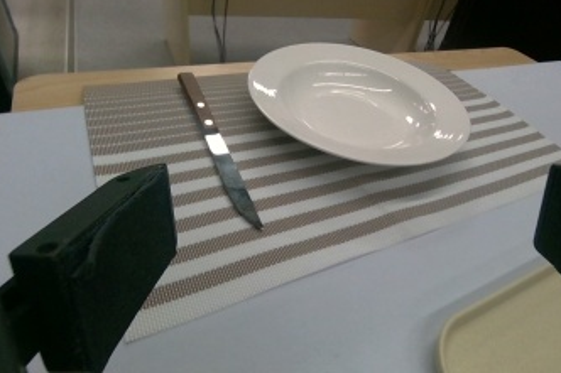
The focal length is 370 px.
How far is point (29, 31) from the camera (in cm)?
175.8
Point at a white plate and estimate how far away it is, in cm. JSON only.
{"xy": [354, 102], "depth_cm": 39.1}
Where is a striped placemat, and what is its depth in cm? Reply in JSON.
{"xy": [342, 208], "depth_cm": 28.1}
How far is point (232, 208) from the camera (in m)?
0.261
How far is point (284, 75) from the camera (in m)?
0.370
